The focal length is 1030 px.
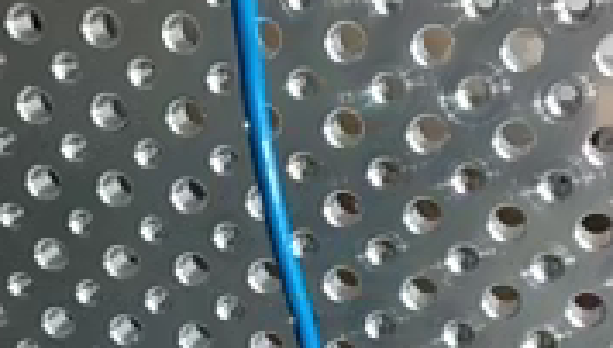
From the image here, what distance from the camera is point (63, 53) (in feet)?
0.857

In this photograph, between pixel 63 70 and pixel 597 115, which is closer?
pixel 597 115

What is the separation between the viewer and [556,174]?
0.782 feet

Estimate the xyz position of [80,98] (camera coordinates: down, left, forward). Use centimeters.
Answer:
(-1.8, 5.6, 26.3)

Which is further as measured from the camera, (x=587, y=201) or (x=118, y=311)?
(x=118, y=311)

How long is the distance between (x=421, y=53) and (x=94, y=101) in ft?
0.273

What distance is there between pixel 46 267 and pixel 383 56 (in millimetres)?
110

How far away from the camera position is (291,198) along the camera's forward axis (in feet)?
0.840

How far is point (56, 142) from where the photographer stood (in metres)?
0.269

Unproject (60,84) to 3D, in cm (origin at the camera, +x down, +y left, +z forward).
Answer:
(-2.2, 6.1, 26.4)

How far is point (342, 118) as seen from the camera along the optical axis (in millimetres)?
249

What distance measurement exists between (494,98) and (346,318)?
0.068 meters

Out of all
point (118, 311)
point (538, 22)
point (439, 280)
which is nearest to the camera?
point (538, 22)

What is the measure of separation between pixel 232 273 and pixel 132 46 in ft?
0.201

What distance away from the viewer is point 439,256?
25.0 centimetres

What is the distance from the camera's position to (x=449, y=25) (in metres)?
0.235

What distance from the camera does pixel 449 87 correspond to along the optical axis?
0.782ft

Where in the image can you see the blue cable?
(270, 163)
